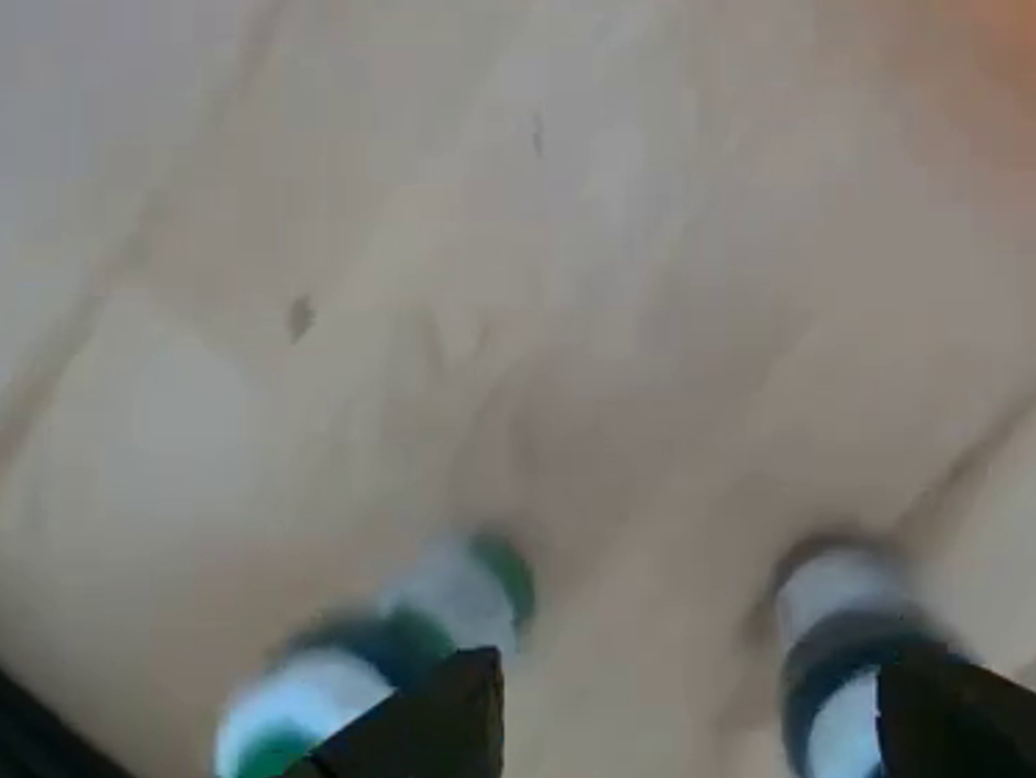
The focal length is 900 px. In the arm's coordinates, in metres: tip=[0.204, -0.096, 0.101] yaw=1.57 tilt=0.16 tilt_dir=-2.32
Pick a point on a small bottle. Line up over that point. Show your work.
Small bottle: pixel (461, 604)
Where the gripper would land: (699, 473)
Error right in the image: about -0.050 m
Error up in the image: about -0.022 m
Image right, in the arm's axes = (cos(yaw), sin(yaw)) = (cos(1.57), sin(1.57)) = (0.001, 1.000)
Image up, in the arm's axes = (-sin(yaw), cos(yaw)) = (-1.000, 0.001)
Move = error right * image right + error up * image up = -0.050 * (0.001, 1.000) + (-0.022) * (-1.000, 0.001) = (0.022, -0.050) m
Goal = tip + move = (0.204, -0.096) + (0.022, -0.050) = (0.226, -0.146) m
Length of the move = sqrt(0.022^2 + (-0.050)^2) = 0.055 m
Lined up already (within 0.02 m)? 0.055 >= 0.02, so no
